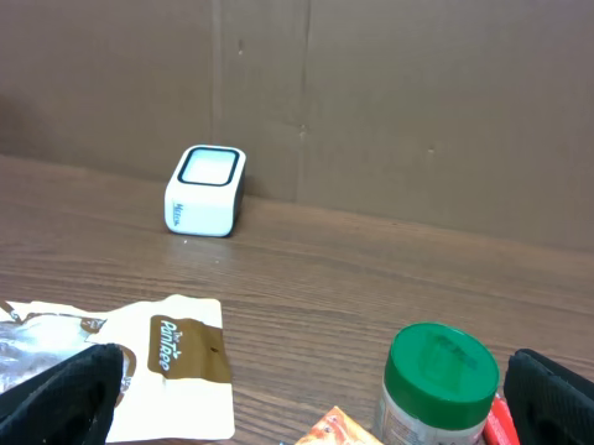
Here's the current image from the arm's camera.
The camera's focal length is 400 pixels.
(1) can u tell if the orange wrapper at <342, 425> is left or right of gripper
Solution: right
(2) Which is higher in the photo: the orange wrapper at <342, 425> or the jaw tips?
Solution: the jaw tips
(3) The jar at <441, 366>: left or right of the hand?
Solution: right
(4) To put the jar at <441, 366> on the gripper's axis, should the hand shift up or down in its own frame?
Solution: down
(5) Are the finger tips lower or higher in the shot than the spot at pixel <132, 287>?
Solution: lower
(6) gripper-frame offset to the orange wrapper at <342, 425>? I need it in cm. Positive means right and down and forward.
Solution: (1.7, 16.0, 11.1)
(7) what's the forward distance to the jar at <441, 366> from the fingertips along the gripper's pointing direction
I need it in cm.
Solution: 11.4
